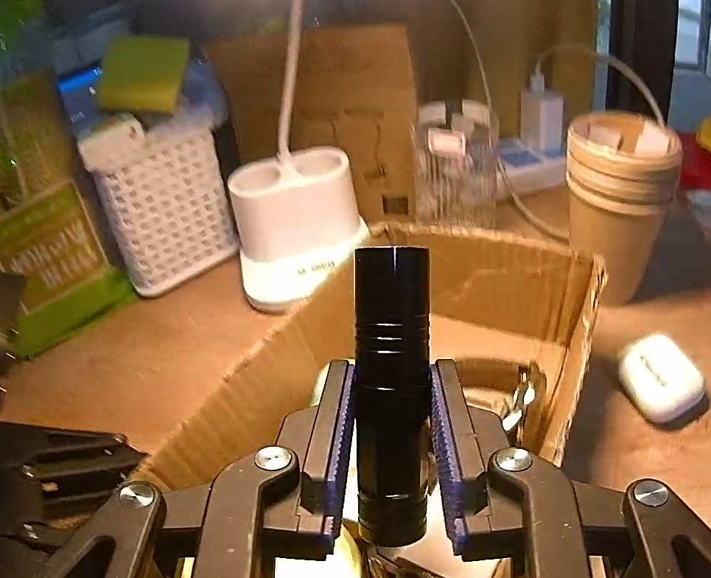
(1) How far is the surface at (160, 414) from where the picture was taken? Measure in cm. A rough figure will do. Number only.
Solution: 26
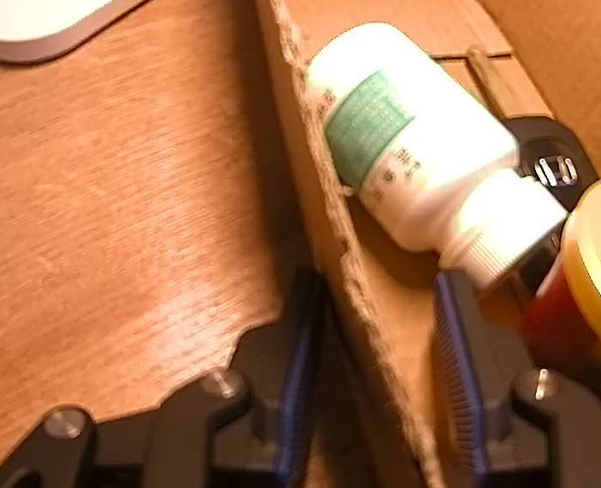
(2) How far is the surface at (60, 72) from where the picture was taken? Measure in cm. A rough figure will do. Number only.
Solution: 17
